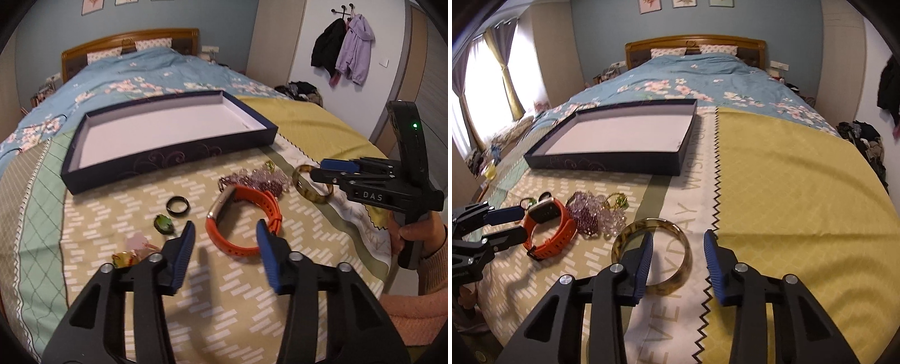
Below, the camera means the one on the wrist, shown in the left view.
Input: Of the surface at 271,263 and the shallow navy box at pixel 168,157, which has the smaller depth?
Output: The surface at 271,263.
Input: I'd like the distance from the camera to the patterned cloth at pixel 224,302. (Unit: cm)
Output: 10 cm.
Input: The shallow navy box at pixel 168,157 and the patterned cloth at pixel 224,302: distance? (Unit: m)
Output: 0.16 m.
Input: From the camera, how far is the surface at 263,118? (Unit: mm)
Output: 266 mm.
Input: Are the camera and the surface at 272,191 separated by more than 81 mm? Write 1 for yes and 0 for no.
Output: 1
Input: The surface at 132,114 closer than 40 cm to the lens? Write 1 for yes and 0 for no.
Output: 1
